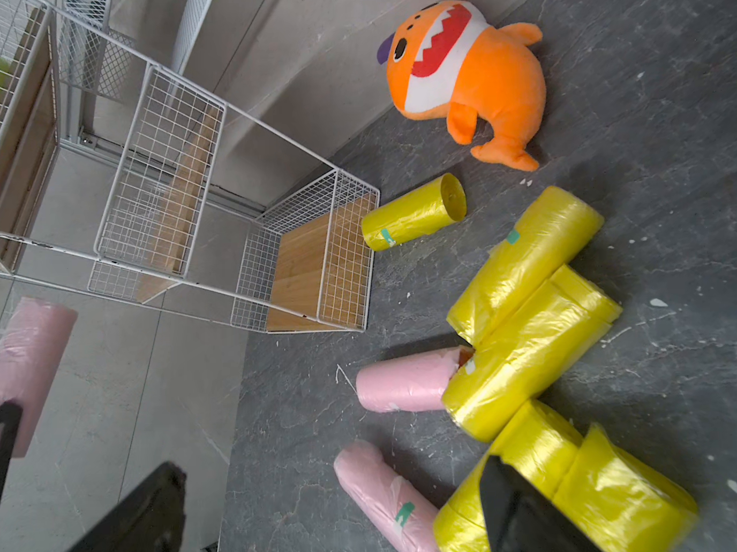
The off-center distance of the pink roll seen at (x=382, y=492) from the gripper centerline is 3.9 cm right.
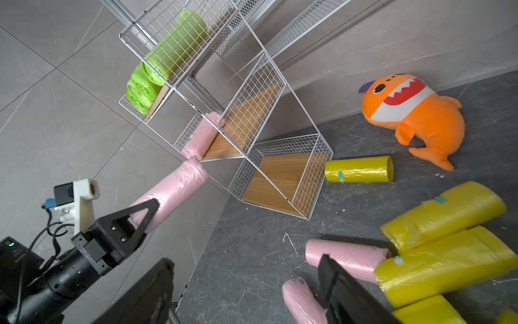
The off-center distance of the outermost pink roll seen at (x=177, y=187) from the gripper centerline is 12.3 cm left.
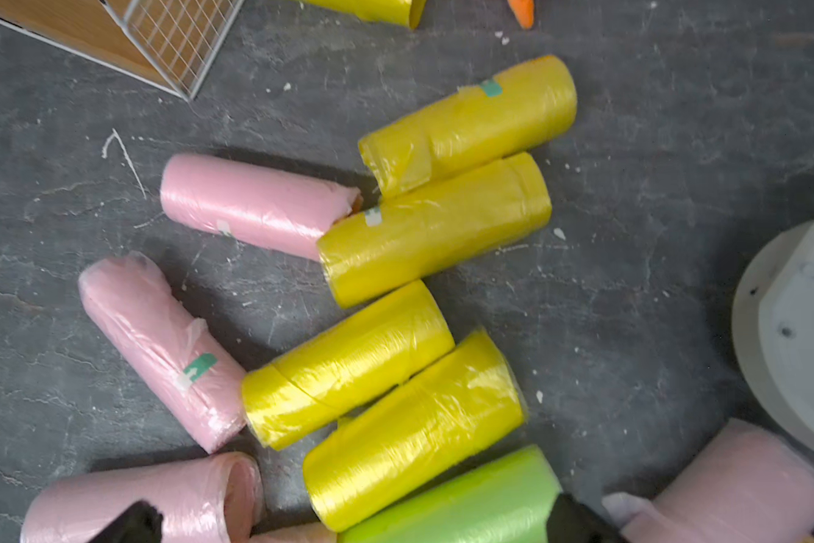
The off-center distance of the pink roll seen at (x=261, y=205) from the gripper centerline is 7.1 cm left.
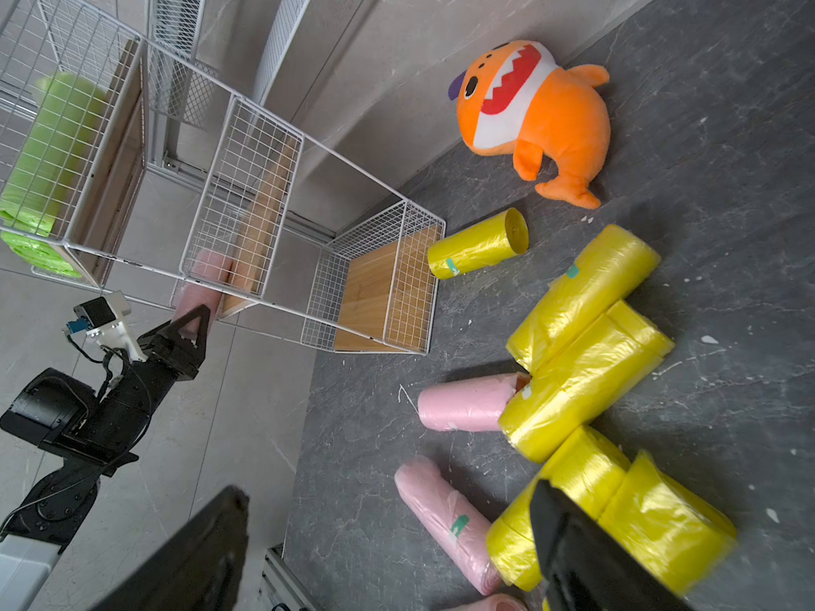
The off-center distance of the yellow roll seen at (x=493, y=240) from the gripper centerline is 10.8 cm right.
